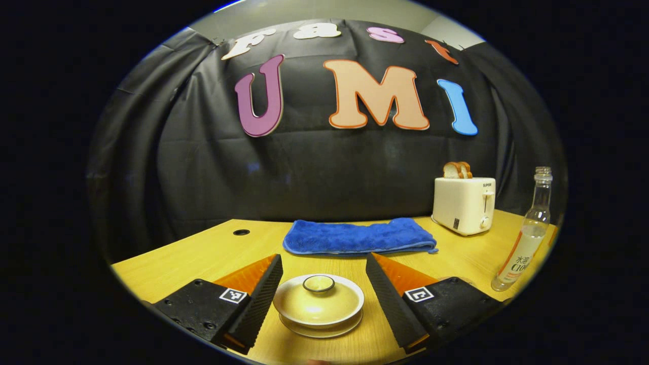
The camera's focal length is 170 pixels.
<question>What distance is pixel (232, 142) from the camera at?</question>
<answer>Estimated at 516 millimeters.</answer>
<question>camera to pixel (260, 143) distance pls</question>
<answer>It's 504 millimeters away.</answer>
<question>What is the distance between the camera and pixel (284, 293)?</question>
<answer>I'd say 117 millimeters.</answer>
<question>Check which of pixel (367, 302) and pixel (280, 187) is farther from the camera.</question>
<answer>Looks like pixel (280, 187).</answer>
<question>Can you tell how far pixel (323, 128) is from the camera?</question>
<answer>Around 471 millimeters.</answer>
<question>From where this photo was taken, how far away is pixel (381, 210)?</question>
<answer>That's 499 millimeters.</answer>
